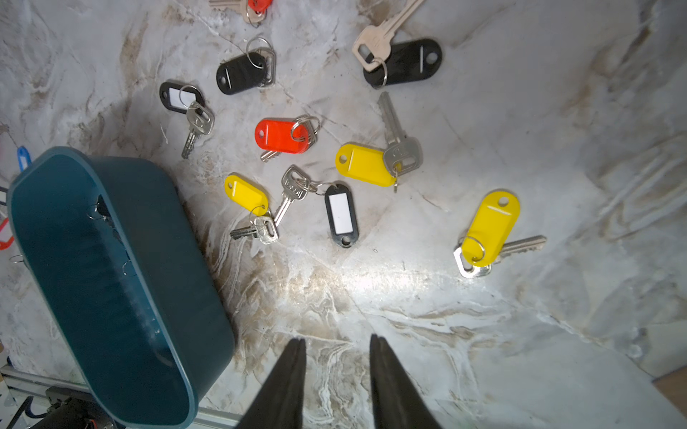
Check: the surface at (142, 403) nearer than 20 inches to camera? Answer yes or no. Yes
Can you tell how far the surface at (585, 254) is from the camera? It's about 5.8 inches away.
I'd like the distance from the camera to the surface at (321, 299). I'd say 8.5 inches.
